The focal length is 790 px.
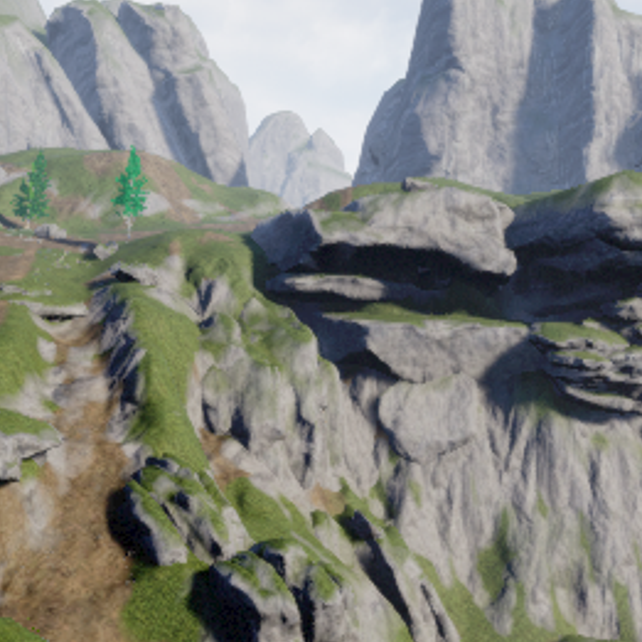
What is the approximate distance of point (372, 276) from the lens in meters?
79.6

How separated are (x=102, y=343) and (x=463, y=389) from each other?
33852 mm

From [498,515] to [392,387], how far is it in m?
14.8

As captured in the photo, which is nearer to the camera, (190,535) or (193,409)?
(190,535)

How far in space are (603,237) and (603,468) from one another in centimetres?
2163

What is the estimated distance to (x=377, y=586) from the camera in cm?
6263

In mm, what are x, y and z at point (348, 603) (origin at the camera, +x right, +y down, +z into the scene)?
(1414, 14834, 42630)

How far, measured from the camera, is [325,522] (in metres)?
62.6

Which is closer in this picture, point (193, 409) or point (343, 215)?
point (193, 409)

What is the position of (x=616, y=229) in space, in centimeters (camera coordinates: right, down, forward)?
(2757, -868, 7375)

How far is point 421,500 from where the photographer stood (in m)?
71.8

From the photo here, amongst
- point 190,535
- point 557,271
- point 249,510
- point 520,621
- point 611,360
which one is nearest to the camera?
point 190,535

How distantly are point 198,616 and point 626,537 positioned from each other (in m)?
46.0

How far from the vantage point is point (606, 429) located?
7733 cm

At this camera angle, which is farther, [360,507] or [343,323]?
[343,323]

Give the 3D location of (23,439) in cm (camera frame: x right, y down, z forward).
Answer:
(-1679, 655, 4451)

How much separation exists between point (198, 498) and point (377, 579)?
74.1 feet

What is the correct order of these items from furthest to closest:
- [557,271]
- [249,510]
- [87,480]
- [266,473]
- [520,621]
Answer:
[557,271], [520,621], [266,473], [249,510], [87,480]

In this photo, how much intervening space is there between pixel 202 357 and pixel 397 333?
1854 centimetres

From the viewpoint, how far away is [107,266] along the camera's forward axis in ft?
257

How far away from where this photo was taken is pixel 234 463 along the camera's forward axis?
62.7 meters

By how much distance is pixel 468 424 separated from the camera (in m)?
74.6

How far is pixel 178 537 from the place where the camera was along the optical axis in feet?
144
